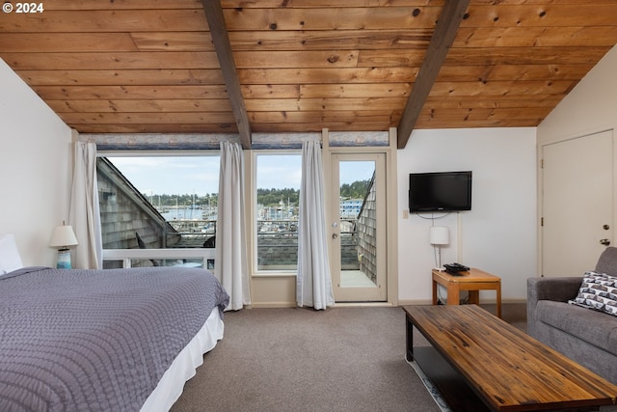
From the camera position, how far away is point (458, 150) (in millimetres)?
3607

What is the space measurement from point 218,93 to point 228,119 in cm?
37

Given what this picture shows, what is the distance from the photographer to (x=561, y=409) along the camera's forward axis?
3.97 ft

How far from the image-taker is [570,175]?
10.3 feet

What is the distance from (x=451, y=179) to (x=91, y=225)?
427 cm

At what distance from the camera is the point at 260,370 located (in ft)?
7.22

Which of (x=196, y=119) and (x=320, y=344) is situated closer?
(x=320, y=344)

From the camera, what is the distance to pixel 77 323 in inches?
53.6

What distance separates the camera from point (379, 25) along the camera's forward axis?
249 cm

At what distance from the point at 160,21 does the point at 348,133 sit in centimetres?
218

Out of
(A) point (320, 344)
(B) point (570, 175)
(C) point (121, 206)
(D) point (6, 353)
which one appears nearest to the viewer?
(D) point (6, 353)

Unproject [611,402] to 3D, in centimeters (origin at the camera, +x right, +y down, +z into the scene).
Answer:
(125, 81, 121)

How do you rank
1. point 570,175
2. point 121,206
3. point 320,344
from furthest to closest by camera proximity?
point 121,206 → point 570,175 → point 320,344

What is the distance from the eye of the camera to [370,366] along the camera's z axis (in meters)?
2.24

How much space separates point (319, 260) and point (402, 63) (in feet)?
7.30

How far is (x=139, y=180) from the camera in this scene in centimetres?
382

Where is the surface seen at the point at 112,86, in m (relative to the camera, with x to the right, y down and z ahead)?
(-2.01, -1.22, 3.02)

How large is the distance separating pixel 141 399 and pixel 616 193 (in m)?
3.96

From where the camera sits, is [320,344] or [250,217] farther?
[250,217]

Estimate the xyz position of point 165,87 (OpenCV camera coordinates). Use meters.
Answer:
(-1.47, -1.22, 3.03)

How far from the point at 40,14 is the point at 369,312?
4148 mm

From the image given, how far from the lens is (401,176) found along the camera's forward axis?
362cm
